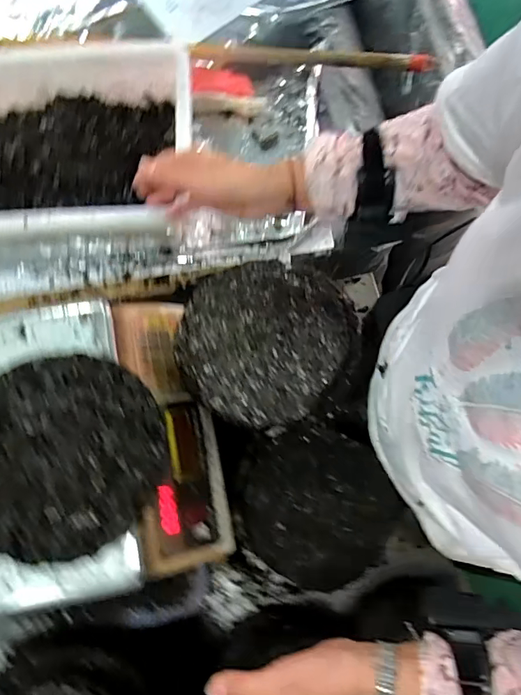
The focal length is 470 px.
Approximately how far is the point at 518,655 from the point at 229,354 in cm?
39.8

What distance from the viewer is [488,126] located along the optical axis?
337 mm

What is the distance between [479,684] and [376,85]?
835mm

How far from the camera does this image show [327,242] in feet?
2.27

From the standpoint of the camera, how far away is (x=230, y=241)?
2.239 feet

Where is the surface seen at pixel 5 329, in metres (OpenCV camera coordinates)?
(-0.301, -0.021, 0.554)

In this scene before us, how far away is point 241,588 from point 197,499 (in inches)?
10.69

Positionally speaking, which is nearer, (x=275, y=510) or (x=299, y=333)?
(x=299, y=333)

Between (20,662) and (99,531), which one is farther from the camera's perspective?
(20,662)

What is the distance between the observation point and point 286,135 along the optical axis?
74.8 cm

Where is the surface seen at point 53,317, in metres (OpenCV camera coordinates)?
(-0.249, -0.037, 0.566)

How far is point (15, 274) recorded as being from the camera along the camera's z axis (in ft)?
2.24

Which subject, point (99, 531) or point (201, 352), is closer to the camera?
point (99, 531)

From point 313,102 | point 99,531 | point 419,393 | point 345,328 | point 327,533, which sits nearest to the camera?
point 419,393

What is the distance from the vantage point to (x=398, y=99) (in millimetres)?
817

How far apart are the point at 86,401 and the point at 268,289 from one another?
256 mm

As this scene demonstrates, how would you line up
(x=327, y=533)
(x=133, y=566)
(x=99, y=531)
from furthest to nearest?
(x=327, y=533)
(x=133, y=566)
(x=99, y=531)

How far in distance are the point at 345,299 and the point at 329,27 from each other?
535mm

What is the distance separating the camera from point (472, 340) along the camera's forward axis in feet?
0.95

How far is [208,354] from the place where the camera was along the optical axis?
58.6cm

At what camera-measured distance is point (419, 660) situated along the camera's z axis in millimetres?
390

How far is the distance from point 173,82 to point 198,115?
0.257ft

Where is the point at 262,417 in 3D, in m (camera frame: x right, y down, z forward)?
(0.002, 0.083, 0.559)
